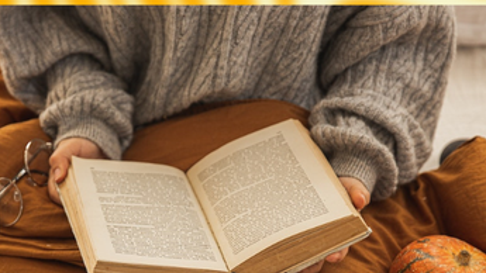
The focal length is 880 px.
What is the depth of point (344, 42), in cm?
96.5
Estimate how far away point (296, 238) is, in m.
0.804
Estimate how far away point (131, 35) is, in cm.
99.1
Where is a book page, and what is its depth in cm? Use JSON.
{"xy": [266, 190], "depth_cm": 85.5}
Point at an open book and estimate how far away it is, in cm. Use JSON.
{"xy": [212, 217], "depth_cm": 87.0}
